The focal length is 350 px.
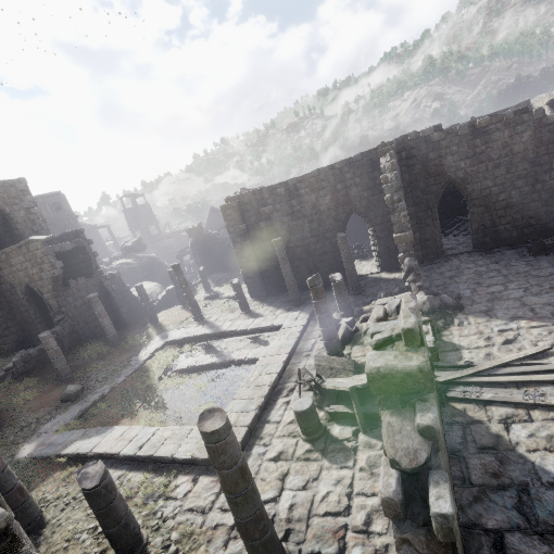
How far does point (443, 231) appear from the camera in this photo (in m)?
24.5

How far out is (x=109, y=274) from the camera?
79.8 feet

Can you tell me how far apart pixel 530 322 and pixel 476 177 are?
941cm

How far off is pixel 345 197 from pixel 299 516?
16370mm

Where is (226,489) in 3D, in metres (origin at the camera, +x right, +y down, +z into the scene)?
(-0.82, 3.47, 5.65)

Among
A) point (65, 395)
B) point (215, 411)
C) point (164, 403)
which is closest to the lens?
point (215, 411)

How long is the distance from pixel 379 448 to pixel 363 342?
5241 mm

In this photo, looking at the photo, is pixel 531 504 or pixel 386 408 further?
pixel 531 504

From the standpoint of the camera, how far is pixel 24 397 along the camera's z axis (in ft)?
53.5

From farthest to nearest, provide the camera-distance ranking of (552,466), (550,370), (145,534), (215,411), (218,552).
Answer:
(550,370) > (145,534) > (218,552) > (552,466) > (215,411)

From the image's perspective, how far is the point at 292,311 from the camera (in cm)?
1912

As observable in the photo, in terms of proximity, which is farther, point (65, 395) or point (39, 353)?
point (39, 353)

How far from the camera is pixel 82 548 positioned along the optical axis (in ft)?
26.4

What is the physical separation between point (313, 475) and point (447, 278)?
12178 mm

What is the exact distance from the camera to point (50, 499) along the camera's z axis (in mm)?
10037

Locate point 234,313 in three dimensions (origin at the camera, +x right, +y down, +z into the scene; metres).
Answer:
(-2.67, 2.31, 21.93)

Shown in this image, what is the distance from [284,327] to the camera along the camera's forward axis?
53.7 ft

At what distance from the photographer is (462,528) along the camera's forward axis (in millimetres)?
5879

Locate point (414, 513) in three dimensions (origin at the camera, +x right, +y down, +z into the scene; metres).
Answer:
(1.43, 2.46, 3.54)

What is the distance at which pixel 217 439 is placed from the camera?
544 cm

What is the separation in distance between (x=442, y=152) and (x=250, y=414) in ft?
51.7

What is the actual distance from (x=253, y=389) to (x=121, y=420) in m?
5.71
